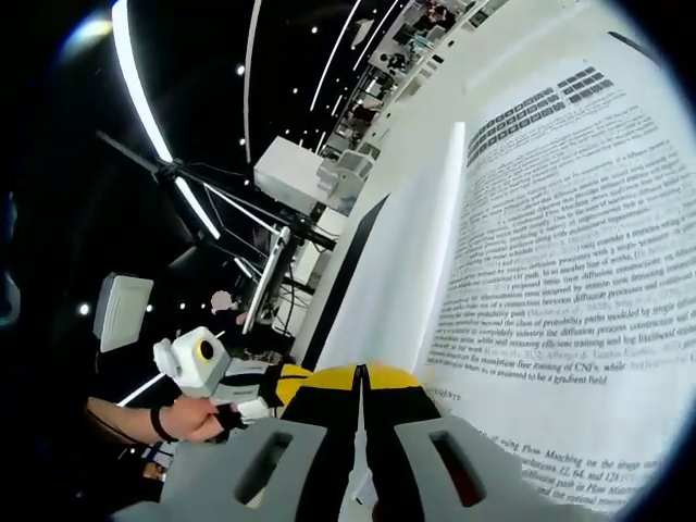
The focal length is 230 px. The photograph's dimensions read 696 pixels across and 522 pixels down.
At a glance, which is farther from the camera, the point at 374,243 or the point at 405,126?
the point at 405,126

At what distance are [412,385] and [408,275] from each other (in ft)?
0.28

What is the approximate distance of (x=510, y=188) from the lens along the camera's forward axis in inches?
3.55

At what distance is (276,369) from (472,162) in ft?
0.91

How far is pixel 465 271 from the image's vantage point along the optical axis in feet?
0.33

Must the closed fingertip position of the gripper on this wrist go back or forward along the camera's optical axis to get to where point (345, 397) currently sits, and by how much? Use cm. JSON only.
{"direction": "back", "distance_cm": 5.1}

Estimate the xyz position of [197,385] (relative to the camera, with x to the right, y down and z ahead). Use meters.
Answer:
(-0.169, 0.127, 0.175)

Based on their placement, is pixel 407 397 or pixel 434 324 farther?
pixel 434 324

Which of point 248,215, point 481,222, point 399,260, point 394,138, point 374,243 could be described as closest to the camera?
point 481,222

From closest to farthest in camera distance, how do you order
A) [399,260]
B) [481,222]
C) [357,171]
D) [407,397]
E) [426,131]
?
1. [407,397]
2. [481,222]
3. [399,260]
4. [426,131]
5. [357,171]

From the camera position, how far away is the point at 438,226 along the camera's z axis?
0.15 meters

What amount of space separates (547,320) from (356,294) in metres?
0.21

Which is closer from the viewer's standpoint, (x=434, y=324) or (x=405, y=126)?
(x=434, y=324)

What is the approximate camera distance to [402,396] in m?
0.08

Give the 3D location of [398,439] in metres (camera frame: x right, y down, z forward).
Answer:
(0.012, 0.049, 0.051)

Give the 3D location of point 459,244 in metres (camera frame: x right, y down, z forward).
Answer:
(0.055, -0.012, 0.115)

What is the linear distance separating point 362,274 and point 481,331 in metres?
0.19

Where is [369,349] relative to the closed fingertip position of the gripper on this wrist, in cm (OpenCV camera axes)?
(0.5, -0.1, 3.4)

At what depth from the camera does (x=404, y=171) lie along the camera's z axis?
33.0 centimetres

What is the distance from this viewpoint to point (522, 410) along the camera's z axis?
4.4cm

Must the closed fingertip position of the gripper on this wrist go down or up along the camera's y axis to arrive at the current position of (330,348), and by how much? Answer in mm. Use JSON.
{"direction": "down", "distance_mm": 32}

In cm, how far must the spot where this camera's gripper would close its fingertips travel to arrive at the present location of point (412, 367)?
3.3

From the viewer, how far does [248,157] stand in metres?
3.85

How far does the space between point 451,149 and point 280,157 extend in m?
4.87

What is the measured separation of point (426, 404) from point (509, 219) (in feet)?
0.28

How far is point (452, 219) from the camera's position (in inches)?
5.20

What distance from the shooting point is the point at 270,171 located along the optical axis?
161.36 inches
